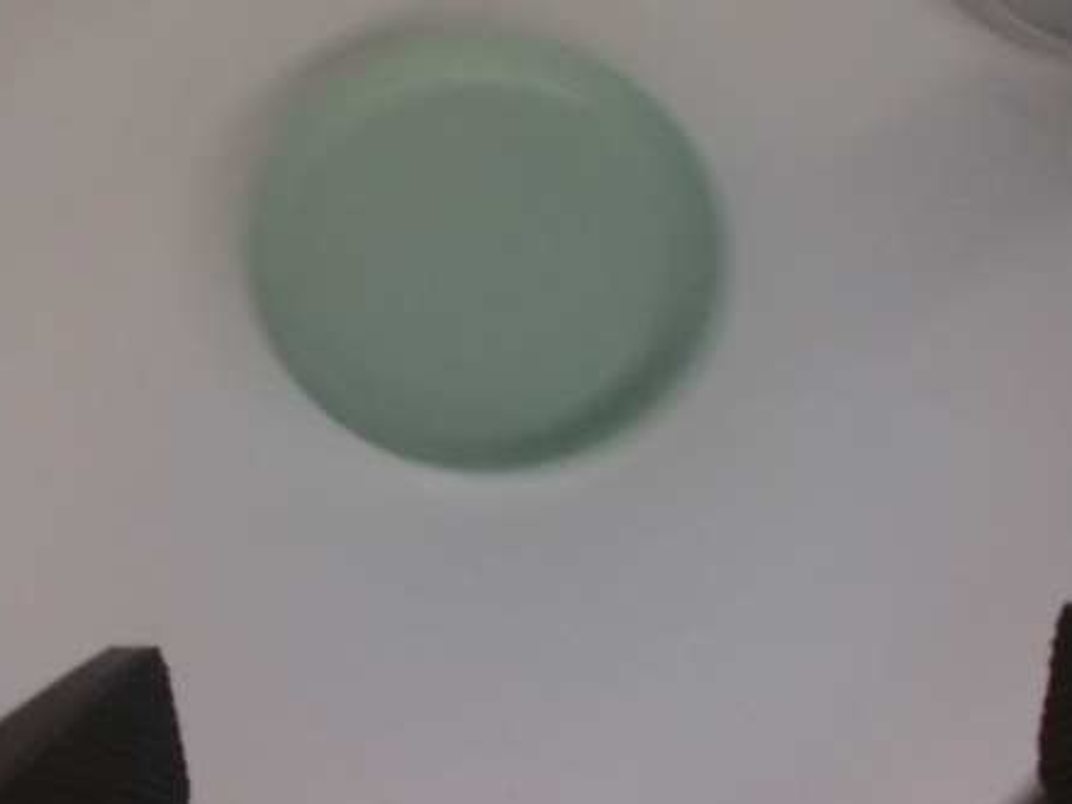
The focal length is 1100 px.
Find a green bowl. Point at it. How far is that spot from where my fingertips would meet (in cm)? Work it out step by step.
Where the fingertips would meet: pixel (607, 709), depth ≈ 11.9 cm
Green bowl: pixel (488, 244), depth ≈ 44.7 cm
Ahead = object depth - fingertip depth = 44.7 - 11.9 = 32.8 cm
Right of the fingertips ≈ -3.8 cm
Down from the fingertips ≈ -11.0 cm
Distance = √(ahead² + right² + down²) = √(32.8² + (-3.8)² + (-11.0)²) = 34.8 cm
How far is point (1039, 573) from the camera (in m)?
0.453
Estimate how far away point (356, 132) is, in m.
0.452
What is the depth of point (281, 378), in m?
0.421
